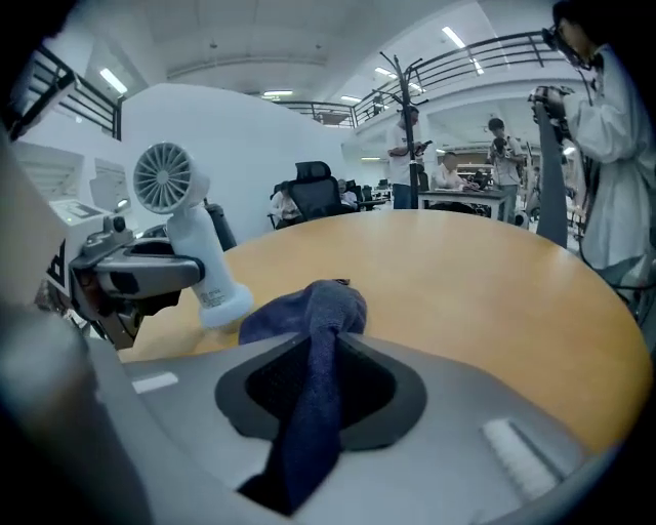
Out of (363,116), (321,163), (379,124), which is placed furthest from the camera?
(363,116)

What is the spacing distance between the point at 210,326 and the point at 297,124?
10.141ft

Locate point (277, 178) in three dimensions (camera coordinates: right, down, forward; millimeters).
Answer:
(-826, -1260, 2260)

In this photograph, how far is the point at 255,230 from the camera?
7.553ft

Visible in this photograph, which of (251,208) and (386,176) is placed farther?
(386,176)

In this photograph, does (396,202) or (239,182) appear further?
(239,182)

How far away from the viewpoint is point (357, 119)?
3.607m

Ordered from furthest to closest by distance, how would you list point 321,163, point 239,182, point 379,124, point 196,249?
1. point 379,124
2. point 239,182
3. point 321,163
4. point 196,249

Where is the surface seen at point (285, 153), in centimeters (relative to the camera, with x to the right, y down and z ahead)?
(-70.3, -169.4, 219.1)

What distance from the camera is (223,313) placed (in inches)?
5.07

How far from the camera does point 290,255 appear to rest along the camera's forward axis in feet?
1.129

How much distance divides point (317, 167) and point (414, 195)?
0.785m

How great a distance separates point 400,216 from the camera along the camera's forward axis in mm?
517

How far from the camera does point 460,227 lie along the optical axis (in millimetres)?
323

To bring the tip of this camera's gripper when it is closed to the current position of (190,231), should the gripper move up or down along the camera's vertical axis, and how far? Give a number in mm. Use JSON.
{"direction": "up", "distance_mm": 76}

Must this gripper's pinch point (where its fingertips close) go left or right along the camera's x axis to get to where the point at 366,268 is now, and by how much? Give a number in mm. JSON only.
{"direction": "right", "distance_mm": 65}

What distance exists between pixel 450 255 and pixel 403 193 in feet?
5.249

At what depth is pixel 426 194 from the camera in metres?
1.217

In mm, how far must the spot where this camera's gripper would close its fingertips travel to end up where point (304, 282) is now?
123

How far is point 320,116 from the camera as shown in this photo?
3.389m

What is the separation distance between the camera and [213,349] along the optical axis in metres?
0.126

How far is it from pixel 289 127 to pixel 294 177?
0.879 metres

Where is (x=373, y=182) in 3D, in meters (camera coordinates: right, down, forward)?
(1.834, -3.081, 5.823)

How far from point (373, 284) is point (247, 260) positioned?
32.0 cm

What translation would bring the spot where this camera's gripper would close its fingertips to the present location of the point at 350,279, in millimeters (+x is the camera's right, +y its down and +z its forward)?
(36, -22, 104)

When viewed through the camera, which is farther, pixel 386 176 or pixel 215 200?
pixel 386 176

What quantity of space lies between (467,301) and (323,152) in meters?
3.080
